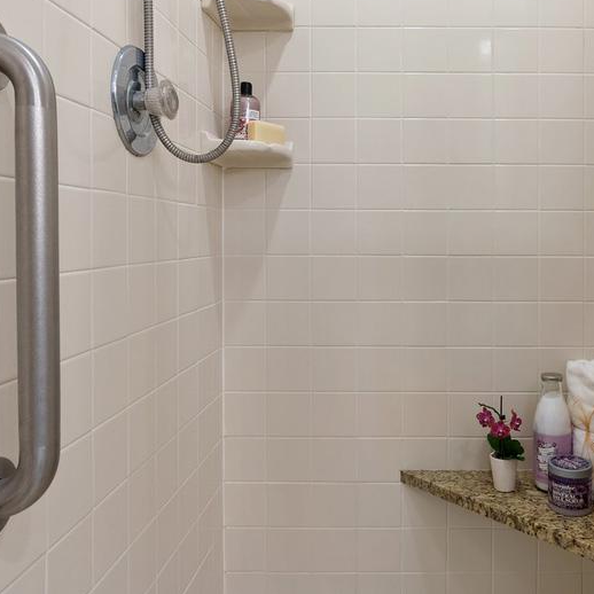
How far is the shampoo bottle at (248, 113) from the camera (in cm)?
127.0
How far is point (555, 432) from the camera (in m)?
1.235
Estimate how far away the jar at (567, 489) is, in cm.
117.2
